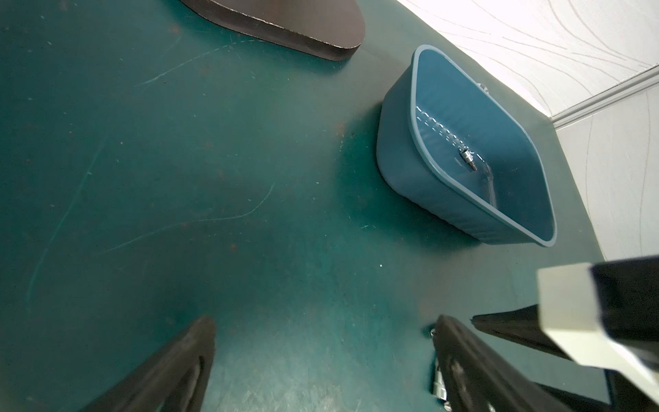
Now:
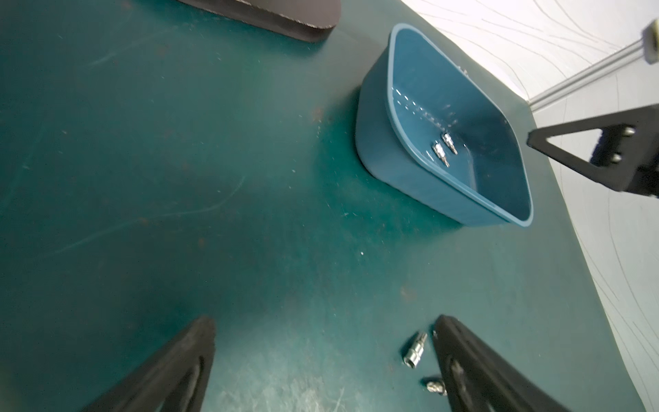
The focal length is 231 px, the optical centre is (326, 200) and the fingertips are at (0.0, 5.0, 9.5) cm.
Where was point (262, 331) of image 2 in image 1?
[285, 335]
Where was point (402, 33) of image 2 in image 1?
[425, 53]
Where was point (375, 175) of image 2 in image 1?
[395, 190]
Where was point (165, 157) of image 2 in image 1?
[203, 167]
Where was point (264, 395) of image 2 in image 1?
[285, 398]
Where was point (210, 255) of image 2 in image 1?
[240, 260]
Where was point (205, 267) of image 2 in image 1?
[235, 270]
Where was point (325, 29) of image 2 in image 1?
[350, 49]
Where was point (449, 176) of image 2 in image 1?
[468, 191]
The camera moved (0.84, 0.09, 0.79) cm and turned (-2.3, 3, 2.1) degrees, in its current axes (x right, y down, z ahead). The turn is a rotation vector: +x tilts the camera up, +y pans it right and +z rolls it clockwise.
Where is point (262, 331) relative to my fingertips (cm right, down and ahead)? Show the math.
Match in image 1: (285, 335)
Lens distortion: small
With the camera's turn undone = (285, 335) rotated by (2.3, -3, -2.1) degrees = (278, 326)
Parallax in x = 278 − 262 = 16 px
Pixels from centre = 278 − 326 = -48 px
Depth = (focal length × move right − pixels from centre × move ahead) ÷ parallax = (231 × 0.84 − (-48) × 0.79) ÷ 16 = (194.04 − (-37.92)) ÷ 16 = 231.96 ÷ 16 = 14.5 cm
Right of the camera ≈ -4.0 cm
Down from the camera ≈ 7.7 cm
Offset = (right, down, depth) − fingertips = (-4.0, 7.7, 14.5) − (0.0, 5.0, 9.5) = (-4.0, 2.7, 5.0) cm
Between the fingers? no
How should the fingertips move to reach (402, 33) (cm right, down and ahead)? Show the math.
Match in image 1: (425, 53)
Lens distortion: small
With the camera's turn undone = (425, 53) rotated by (2.3, -3, -2.1) degrees = (408, 39)
Parallax in x = 408 − 402 = 6 px, too small to triangulate
Depth ≈ 22.9 cm
Right of the camera ≈ 7.6 cm
Down from the camera ≈ -15.6 cm
Offset = (right, down, depth) − fingertips = (7.6, -15.6, 22.9) − (0.0, 5.0, 9.5) = (7.6, -20.6, 13.4) cm
Between the fingers? no
